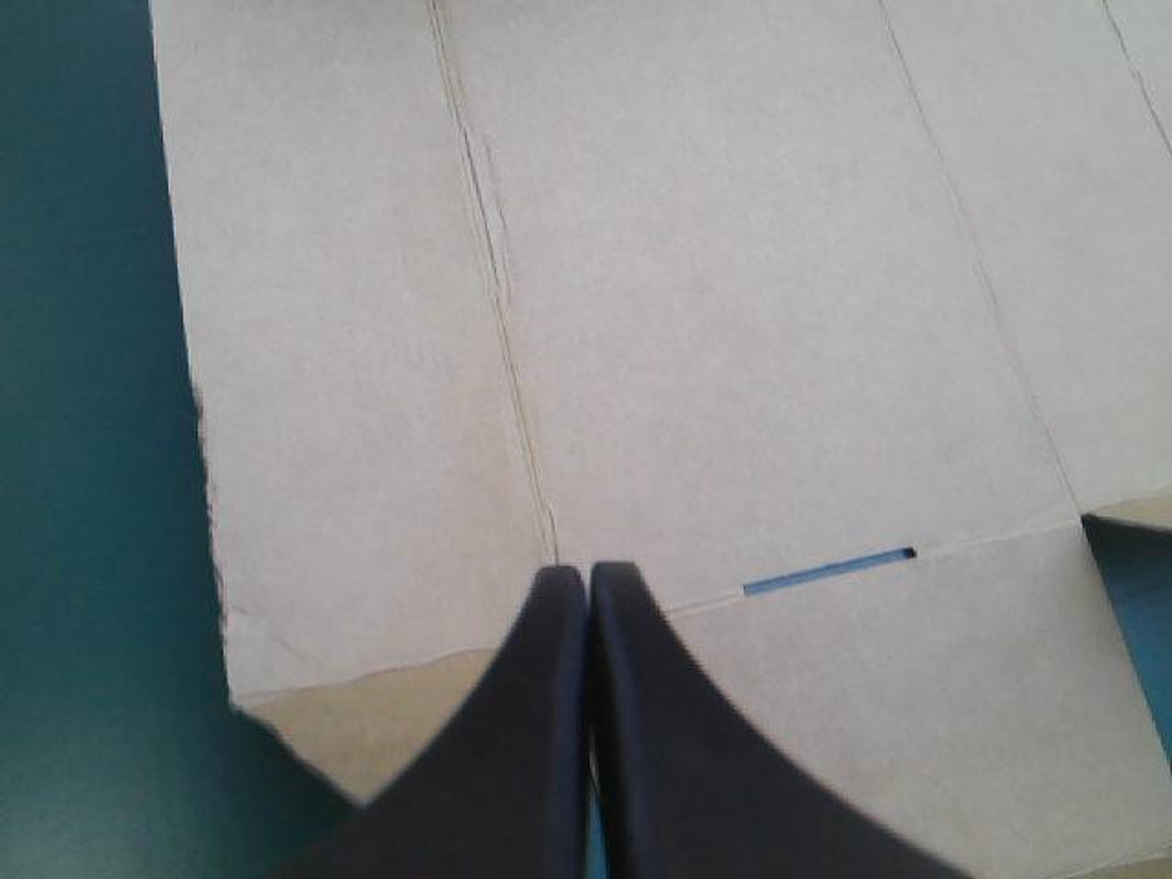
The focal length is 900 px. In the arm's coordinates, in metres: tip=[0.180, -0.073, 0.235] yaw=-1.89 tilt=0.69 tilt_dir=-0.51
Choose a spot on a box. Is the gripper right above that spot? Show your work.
Box: at (733, 275)
Where the gripper would land: (501, 664)
Offset right in the image ≈ 0.084 m
Offset up in the image ≈ 0.134 m
Image right, in the arm's axes = (cos(yaw), sin(yaw)) = (cos(-1.89), sin(-1.89)) = (-0.314, -0.949)
Image up, in the arm's axes = (-sin(yaw), cos(yaw)) = (0.949, -0.314)
Move = offset right × image right + offset up × image up = 0.084 × (-0.314, -0.949) + 0.134 × (0.949, -0.314) = (0.101, -0.122) m
Goal = tip + move = (0.180, -0.073) + (0.101, -0.122) = (0.281, -0.195) m
Length of the move = √(0.101² + (-0.122)²) = 0.158 m
Lined up (within 0.02 m)? 0.158 ≥ 0.02, so no
